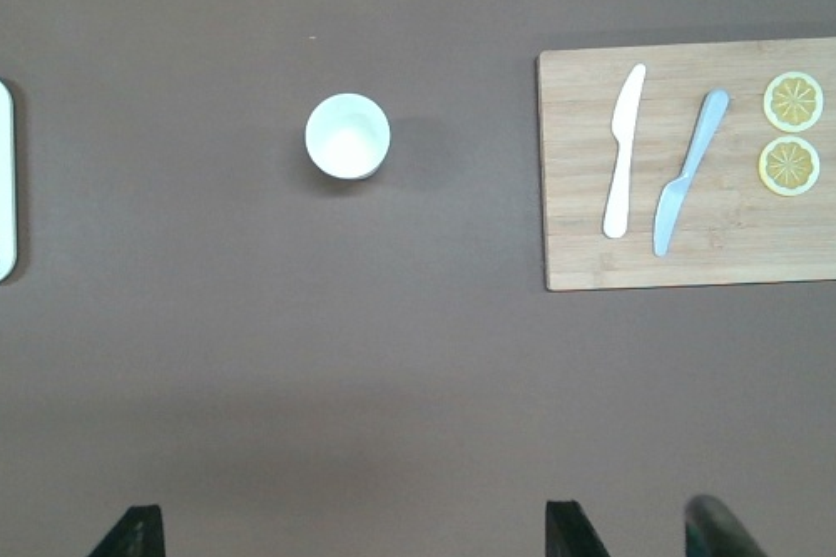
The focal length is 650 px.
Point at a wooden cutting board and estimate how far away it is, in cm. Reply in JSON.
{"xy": [739, 233], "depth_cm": 63.9}
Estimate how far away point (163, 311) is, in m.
0.671
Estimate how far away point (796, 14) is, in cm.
64.6
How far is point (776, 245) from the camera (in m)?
0.638
